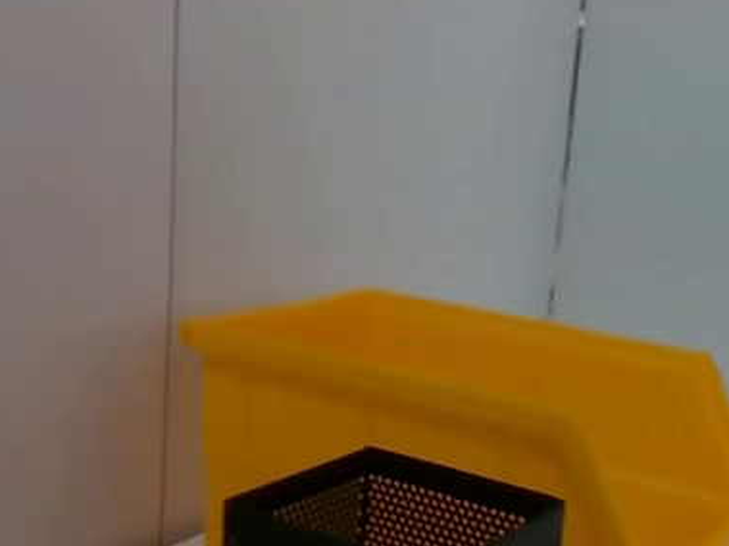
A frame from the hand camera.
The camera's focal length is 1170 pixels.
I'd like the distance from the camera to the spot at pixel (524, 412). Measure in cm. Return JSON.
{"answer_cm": 39.7}

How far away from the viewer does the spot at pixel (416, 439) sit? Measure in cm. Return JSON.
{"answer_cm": 43.1}

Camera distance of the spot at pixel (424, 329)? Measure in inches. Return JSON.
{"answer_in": 22.3}

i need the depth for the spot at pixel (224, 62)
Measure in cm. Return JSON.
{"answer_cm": 54.8}

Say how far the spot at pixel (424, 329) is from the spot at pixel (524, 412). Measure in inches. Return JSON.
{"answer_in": 6.8}

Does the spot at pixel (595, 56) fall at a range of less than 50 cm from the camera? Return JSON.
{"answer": false}

